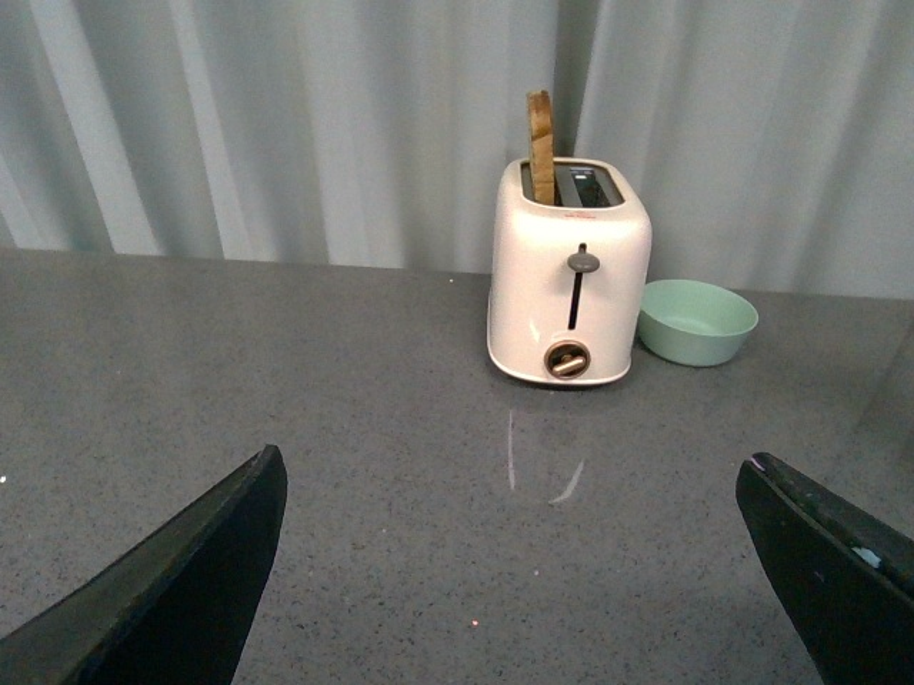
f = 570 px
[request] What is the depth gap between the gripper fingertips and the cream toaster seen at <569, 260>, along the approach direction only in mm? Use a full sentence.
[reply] Along the tool axis, the cream toaster seen at <569, 260> sits beyond the tool tip by 333 mm.
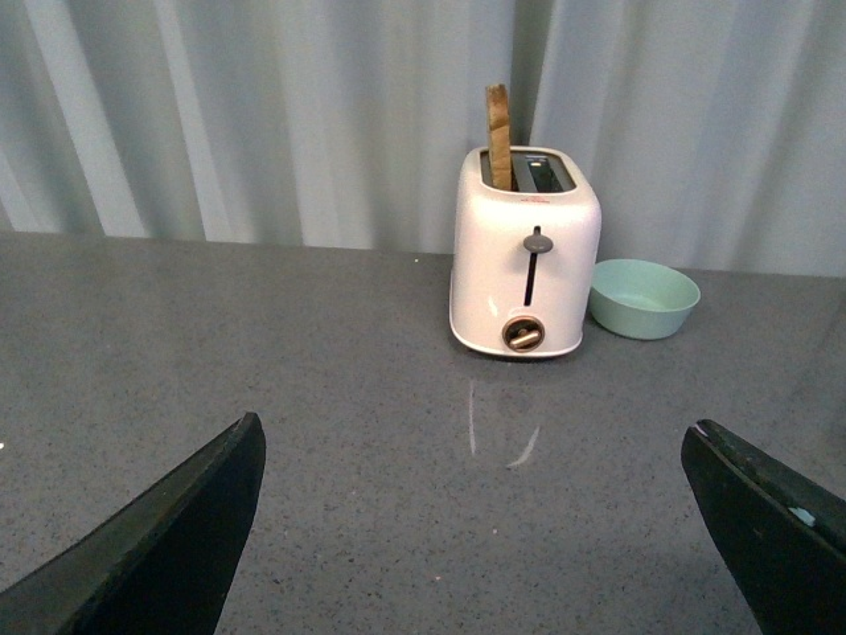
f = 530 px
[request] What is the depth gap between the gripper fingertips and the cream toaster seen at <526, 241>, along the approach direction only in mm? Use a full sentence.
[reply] Along the tool axis, the cream toaster seen at <526, 241> sits beyond the tool tip by 329 mm.
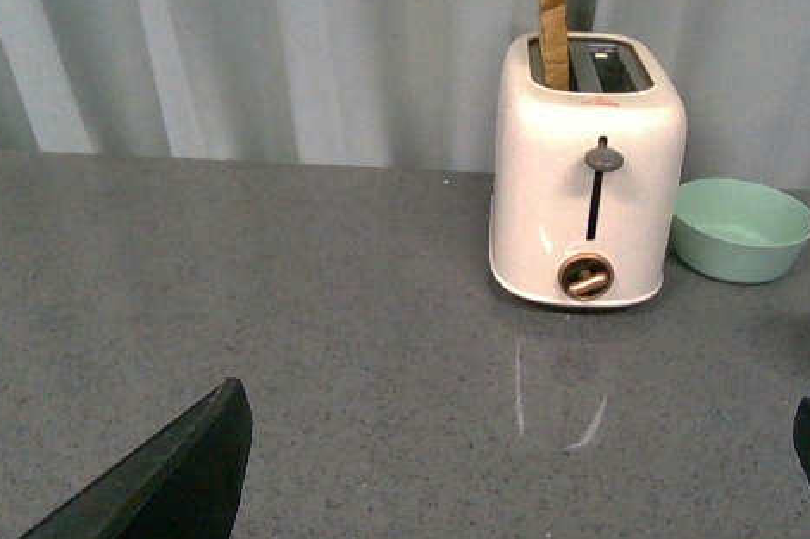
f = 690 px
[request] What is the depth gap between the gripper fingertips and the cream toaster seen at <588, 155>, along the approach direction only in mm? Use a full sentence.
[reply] Along the tool axis, the cream toaster seen at <588, 155> sits beyond the tool tip by 336 mm.
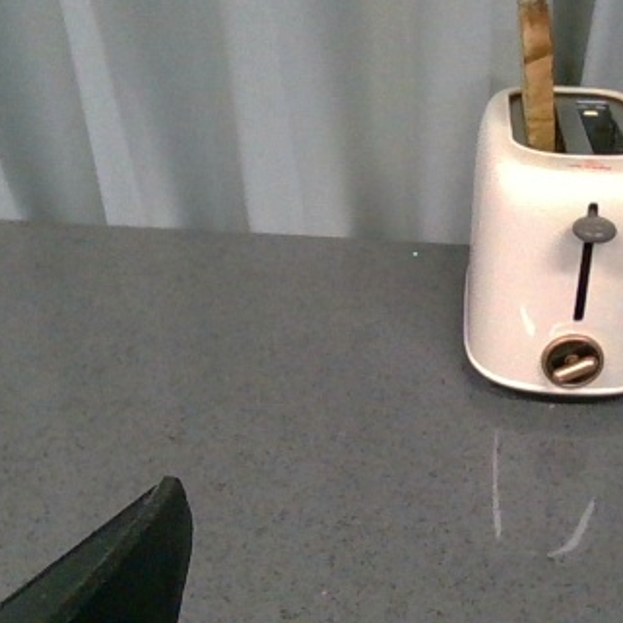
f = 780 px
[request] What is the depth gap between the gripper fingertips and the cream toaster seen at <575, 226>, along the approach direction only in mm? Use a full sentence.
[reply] Along the tool axis, the cream toaster seen at <575, 226> sits beyond the tool tip by 338 mm.
